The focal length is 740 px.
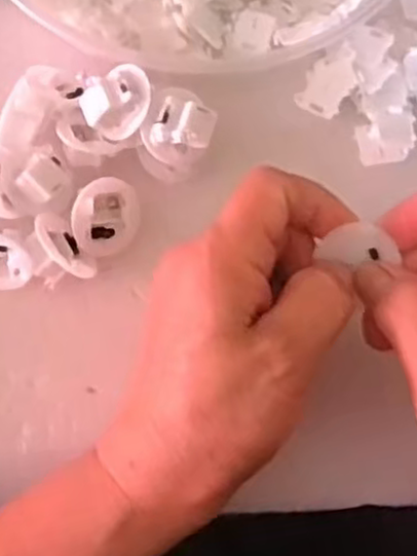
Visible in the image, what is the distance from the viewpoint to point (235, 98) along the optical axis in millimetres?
339

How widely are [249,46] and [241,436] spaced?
0.616ft

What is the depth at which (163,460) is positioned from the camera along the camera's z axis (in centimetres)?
24.7

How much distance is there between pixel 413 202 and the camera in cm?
27.3

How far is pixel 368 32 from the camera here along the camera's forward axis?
0.347 metres

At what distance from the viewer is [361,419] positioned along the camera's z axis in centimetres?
32.5

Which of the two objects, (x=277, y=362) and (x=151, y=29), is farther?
(x=151, y=29)

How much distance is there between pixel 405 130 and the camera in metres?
0.342

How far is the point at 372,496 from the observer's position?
31.8 cm

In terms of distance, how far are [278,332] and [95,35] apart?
0.551 feet

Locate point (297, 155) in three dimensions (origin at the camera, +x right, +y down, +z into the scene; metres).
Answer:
(0.041, -0.057, 0.345)

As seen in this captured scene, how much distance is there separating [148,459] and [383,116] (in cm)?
19.0

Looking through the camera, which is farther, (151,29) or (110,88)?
(151,29)

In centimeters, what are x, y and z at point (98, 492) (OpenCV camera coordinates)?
(-3.7, 6.9, 25.3)

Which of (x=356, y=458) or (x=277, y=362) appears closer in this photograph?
(x=277, y=362)

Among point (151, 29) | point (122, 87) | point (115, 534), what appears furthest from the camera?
point (151, 29)

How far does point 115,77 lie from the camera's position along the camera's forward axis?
30.3 cm

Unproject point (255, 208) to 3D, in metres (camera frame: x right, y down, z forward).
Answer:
(0.016, -0.025, 0.260)

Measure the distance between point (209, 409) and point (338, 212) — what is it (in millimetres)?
87

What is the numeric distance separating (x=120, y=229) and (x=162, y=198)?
0.084 ft

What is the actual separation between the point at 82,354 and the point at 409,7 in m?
0.235

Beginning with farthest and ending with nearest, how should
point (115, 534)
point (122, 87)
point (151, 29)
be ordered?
point (151, 29) > point (122, 87) > point (115, 534)

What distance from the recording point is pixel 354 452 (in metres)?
0.322
